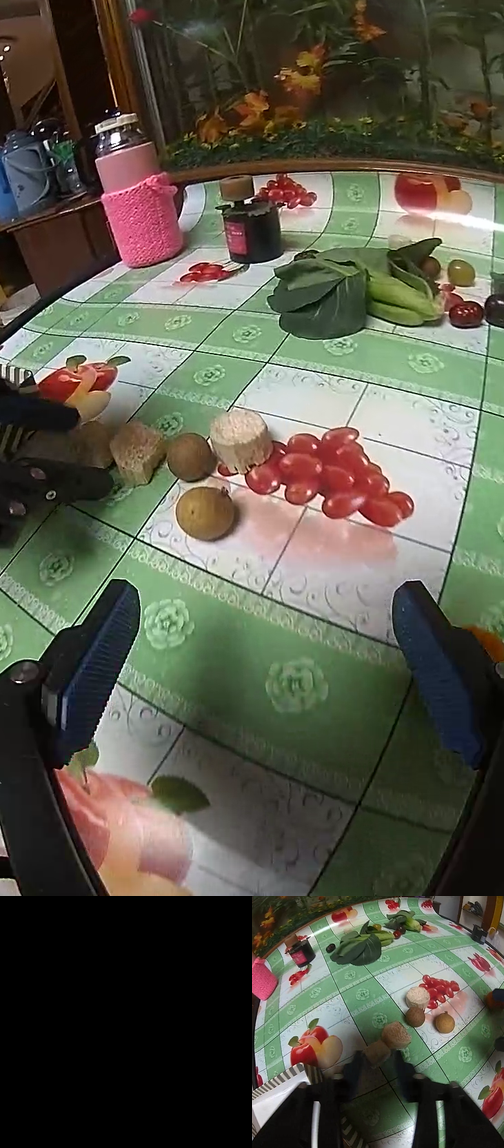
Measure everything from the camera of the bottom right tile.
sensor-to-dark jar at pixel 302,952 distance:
203 mm
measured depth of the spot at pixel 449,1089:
60 mm
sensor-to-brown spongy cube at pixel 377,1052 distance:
110 mm
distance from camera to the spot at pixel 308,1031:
154 mm
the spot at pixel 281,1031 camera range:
162 mm
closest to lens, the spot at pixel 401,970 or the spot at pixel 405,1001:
the spot at pixel 405,1001
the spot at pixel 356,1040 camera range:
141 mm
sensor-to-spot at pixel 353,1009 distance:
160 mm
